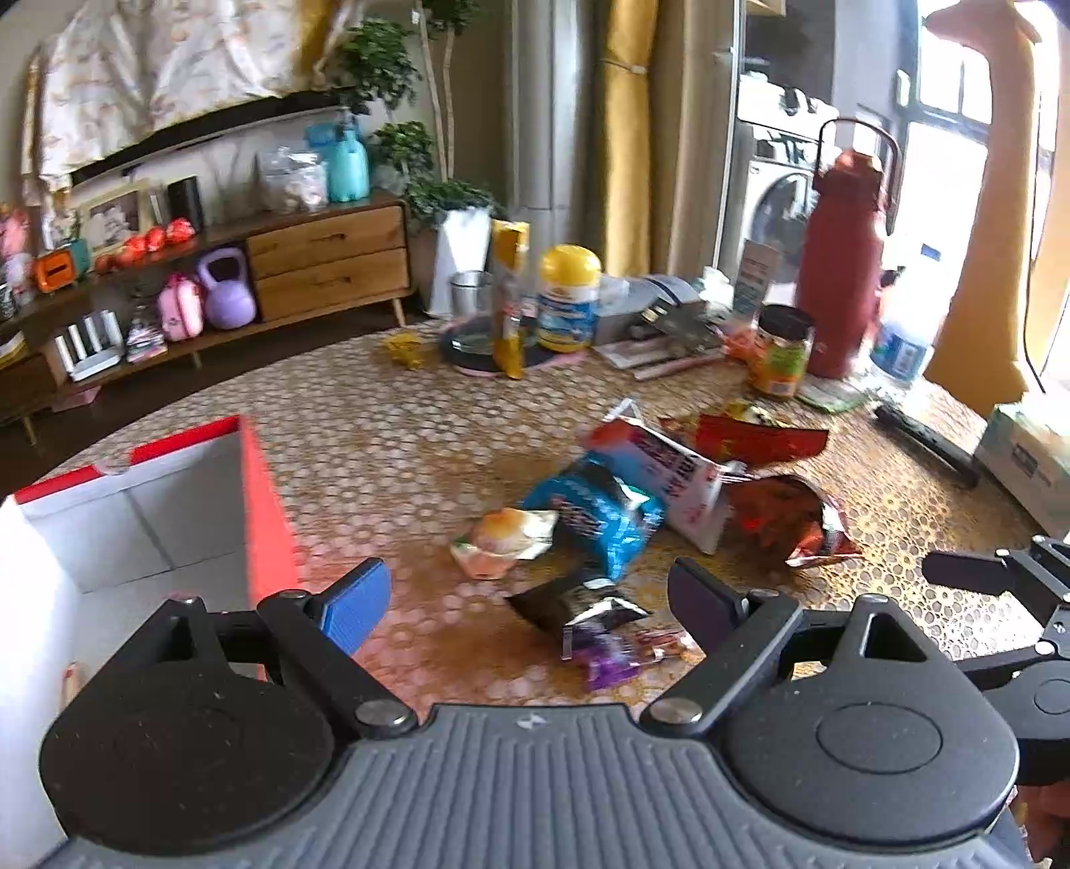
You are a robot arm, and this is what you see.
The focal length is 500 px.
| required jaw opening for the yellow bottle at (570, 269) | 59 millimeters |
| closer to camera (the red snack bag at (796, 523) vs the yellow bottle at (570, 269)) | The red snack bag |
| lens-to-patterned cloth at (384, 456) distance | 394 millimeters |
